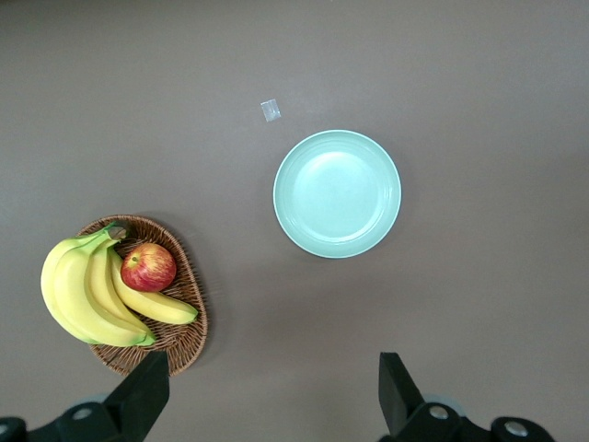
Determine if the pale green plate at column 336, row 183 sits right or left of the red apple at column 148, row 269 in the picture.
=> right
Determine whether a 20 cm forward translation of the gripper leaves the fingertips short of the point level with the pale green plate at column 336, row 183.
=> yes
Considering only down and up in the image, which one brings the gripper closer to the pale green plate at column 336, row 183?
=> up
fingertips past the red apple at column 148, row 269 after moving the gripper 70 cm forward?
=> yes
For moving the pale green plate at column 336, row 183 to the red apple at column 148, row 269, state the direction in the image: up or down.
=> down
